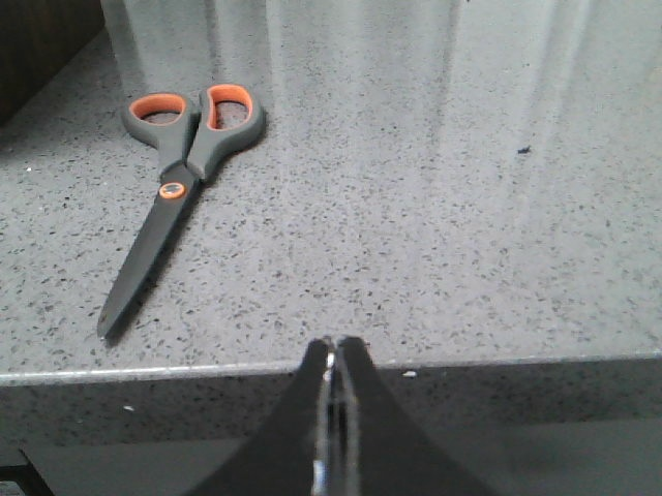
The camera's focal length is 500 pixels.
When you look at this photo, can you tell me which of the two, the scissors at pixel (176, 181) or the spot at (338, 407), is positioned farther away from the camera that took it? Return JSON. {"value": "scissors at pixel (176, 181)"}
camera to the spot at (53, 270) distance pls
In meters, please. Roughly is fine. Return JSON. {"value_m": 0.20}
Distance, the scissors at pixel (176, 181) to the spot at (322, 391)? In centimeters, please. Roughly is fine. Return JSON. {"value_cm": 17}
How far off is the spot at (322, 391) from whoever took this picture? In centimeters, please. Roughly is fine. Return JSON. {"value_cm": 9}
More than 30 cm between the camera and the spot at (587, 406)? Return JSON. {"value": false}
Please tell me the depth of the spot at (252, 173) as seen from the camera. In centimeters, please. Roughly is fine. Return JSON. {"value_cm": 26}
